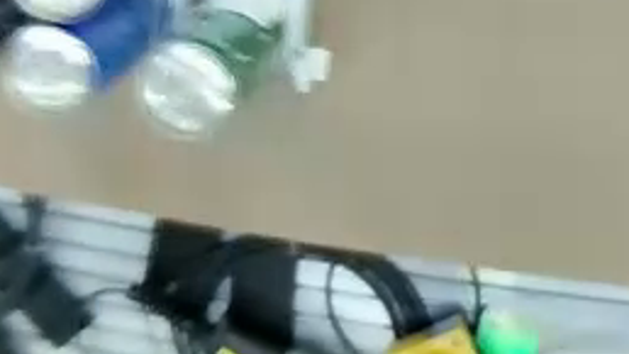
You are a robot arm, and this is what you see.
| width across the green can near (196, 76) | 1.7 in. |
